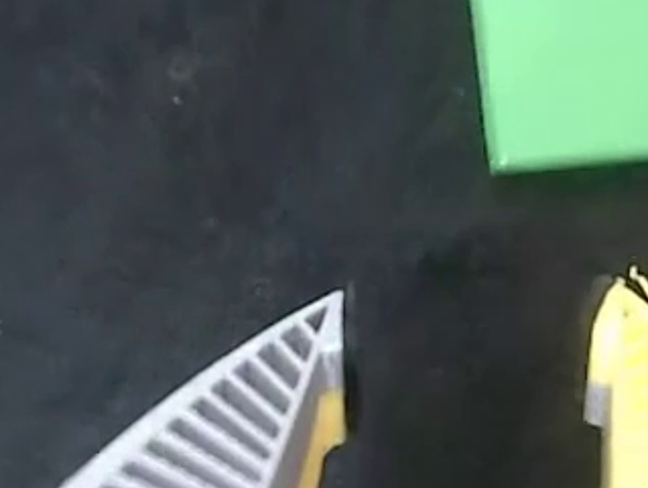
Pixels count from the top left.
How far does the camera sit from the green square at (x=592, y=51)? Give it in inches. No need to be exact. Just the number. 6
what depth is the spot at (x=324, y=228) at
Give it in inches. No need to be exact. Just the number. 6
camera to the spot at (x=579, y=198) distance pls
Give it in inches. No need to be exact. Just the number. 6
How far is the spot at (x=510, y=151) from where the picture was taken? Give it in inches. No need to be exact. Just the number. 6
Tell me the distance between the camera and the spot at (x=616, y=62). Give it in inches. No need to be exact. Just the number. 6
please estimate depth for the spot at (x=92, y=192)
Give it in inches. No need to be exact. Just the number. 6
